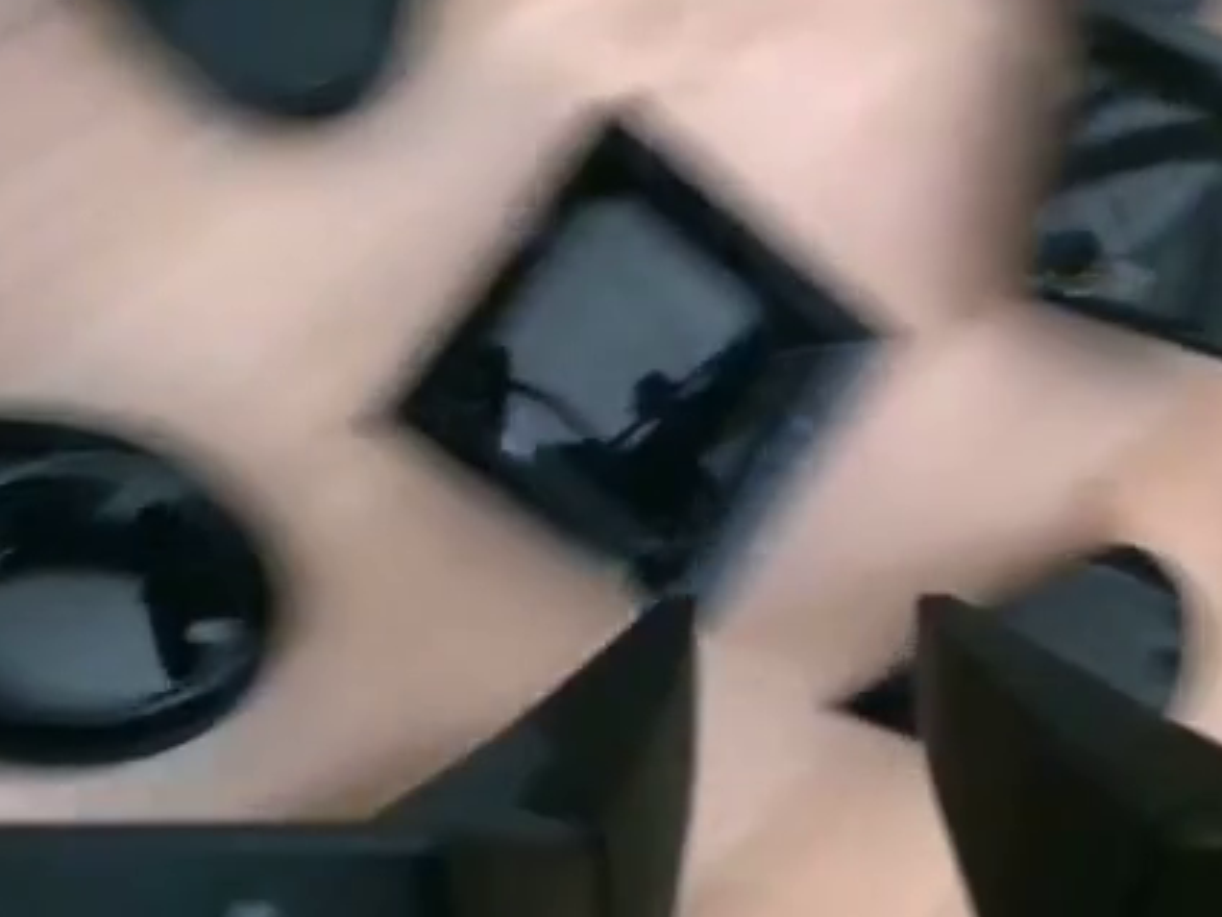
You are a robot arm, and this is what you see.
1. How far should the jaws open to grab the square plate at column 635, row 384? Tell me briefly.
6.2 centimeters or so.
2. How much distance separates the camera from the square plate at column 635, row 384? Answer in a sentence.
It's roughly 16.1 centimeters from the lens.
